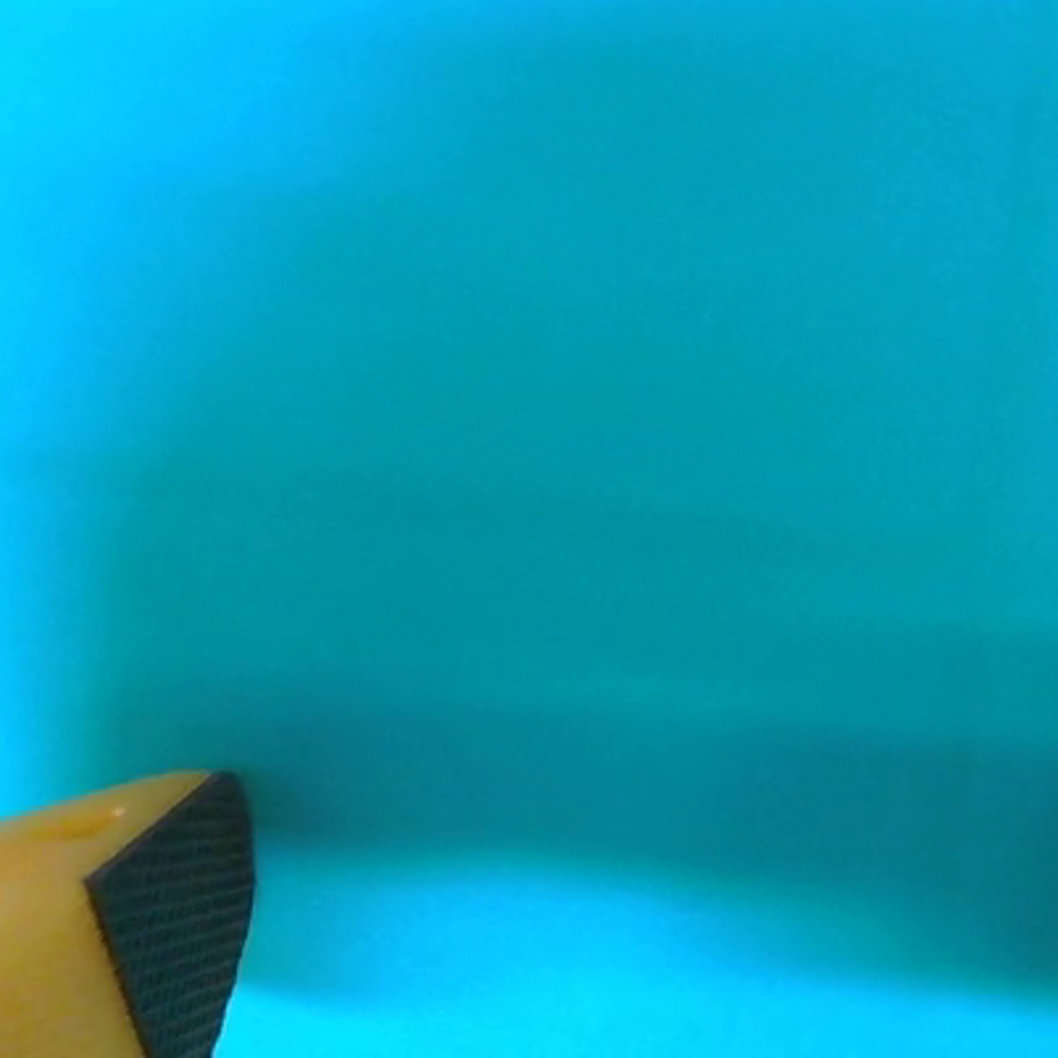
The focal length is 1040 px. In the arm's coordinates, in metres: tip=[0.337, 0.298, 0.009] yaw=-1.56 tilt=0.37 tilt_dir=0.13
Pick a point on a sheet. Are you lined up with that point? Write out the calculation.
Sheet: at (675, 325)
Going straight down, the gripper lands at: (696, 821)
Offset right in the picture ≈ -0.001 m
Offset up in the picture ≈ 0.044 m
Picture right, in the arm's axes = (cos(yaw), sin(yaw)) = (cos(-1.56), sin(-1.56)) = (0.011, -1.000)
Picture up, in the arm's axes = (-sin(yaw), cos(yaw)) = (1.000, 0.011)
Move = offset right · picture right + offset up · picture up = -0.001 · (0.011, -1.000) + 0.044 · (1.000, 0.011) = (0.044, 0.001) m
New position = tip + move = (0.337, 0.298) + (0.044, 0.001) = (0.381, 0.299) m
Distance to move = √(0.044² + 0.001²) = 0.044 m
Lined up (within 0.02 m)? 0.044 ≥ 0.02, so no
